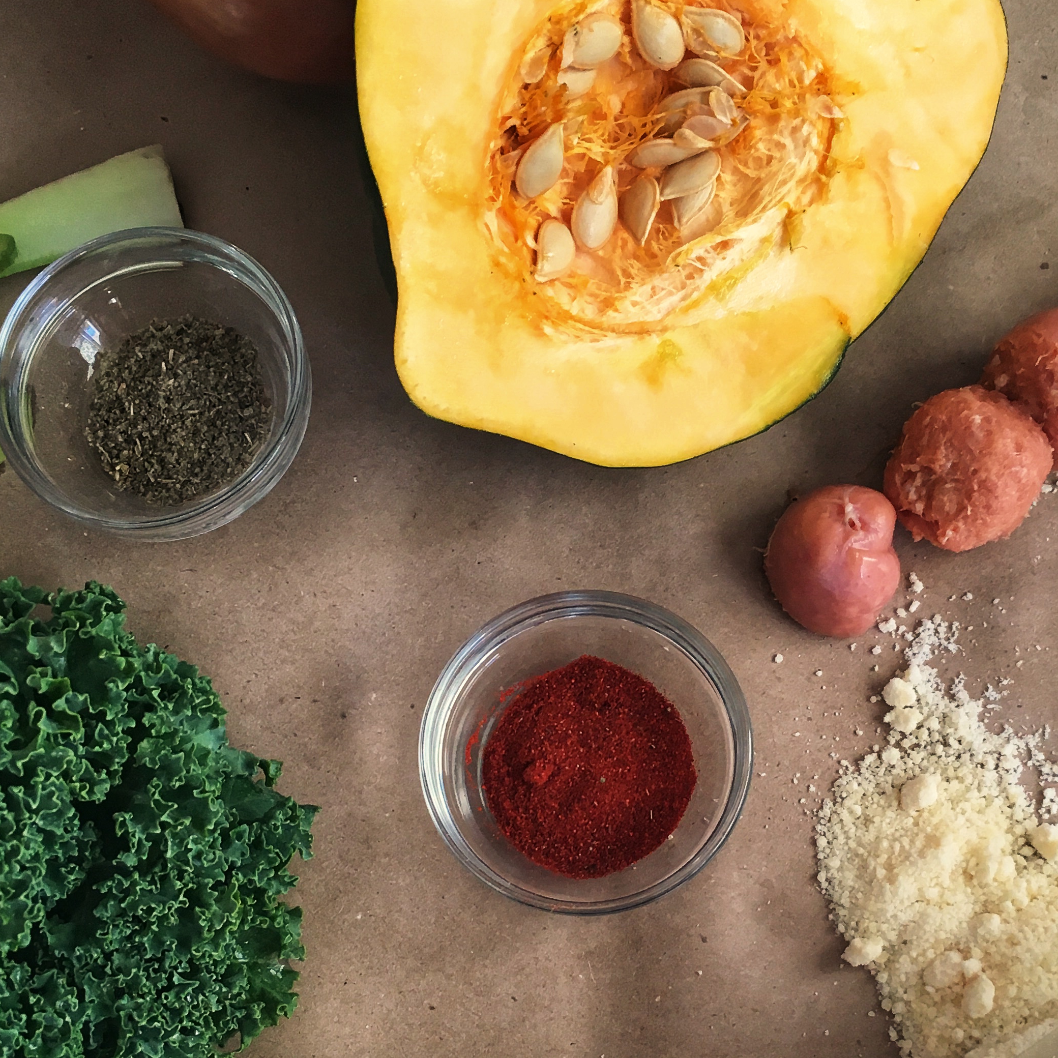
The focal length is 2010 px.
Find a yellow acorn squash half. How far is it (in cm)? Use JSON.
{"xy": [658, 86], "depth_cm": 37.8}
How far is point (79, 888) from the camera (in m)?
0.353
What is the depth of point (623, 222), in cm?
38.2
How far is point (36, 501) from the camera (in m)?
0.407
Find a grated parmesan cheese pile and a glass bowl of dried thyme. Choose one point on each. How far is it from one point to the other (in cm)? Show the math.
Grated parmesan cheese pile: at (964, 878), depth ≈ 39.9 cm
Glass bowl of dried thyme: at (150, 385), depth ≈ 39.7 cm
Difference in the image plane ≈ 18.8 cm
Depth difference = 39.9 − 39.7 = 0.2 cm
Distance = √(difference in the image plane² + depth difference²) = √(18.8² + 0.2²) = 18.8 cm
